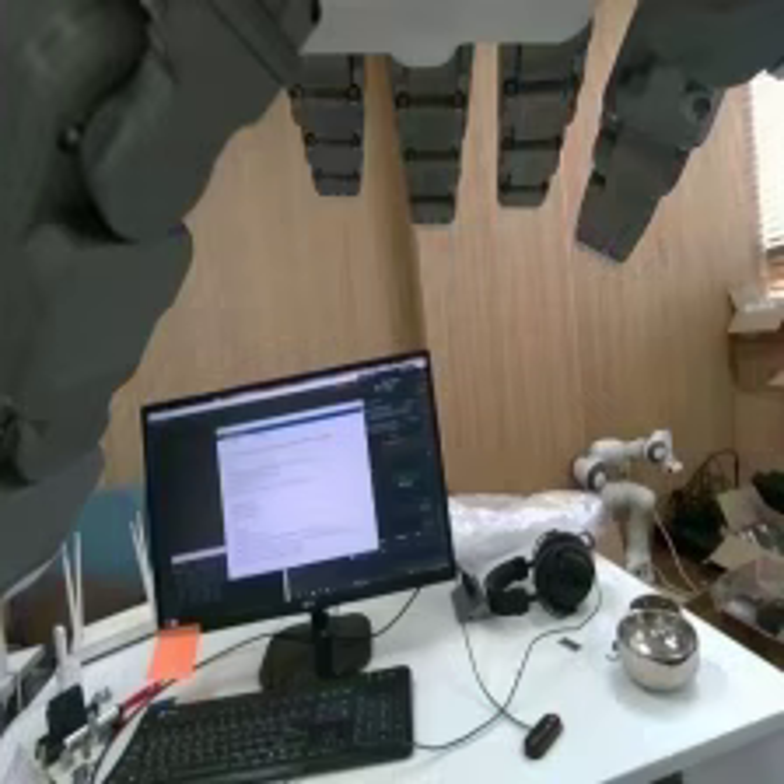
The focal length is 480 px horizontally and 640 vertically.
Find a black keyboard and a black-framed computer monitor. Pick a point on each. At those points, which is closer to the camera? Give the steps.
Black keyboard: pixel (362, 719), depth ≈ 70.6 cm
Black-framed computer monitor: pixel (313, 495), depth ≈ 88.9 cm
Comparison: 70.6 < 88.9
Answer: black keyboard
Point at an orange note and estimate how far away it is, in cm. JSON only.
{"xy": [176, 649], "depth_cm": 83.2}
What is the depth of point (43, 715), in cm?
87.5
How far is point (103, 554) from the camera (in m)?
2.316
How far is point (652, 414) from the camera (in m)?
2.958
